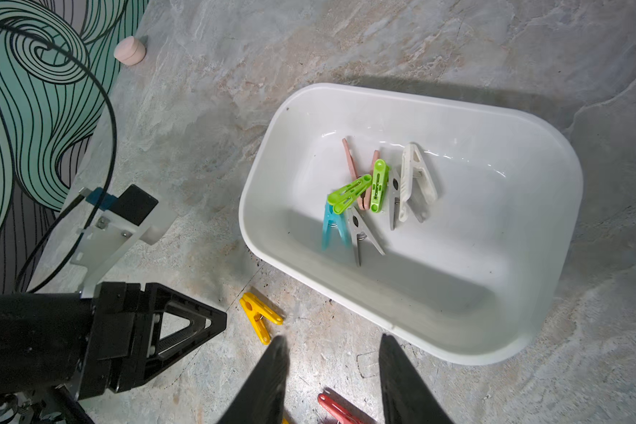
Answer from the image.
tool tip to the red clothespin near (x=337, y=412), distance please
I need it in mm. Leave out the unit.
171

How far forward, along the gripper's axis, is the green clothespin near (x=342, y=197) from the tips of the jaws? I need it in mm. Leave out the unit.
156

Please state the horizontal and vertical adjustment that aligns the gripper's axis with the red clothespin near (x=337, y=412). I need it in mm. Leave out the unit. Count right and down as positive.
(8, 161)

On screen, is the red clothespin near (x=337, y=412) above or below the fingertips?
Below.

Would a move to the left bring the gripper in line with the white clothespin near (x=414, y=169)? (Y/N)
N.

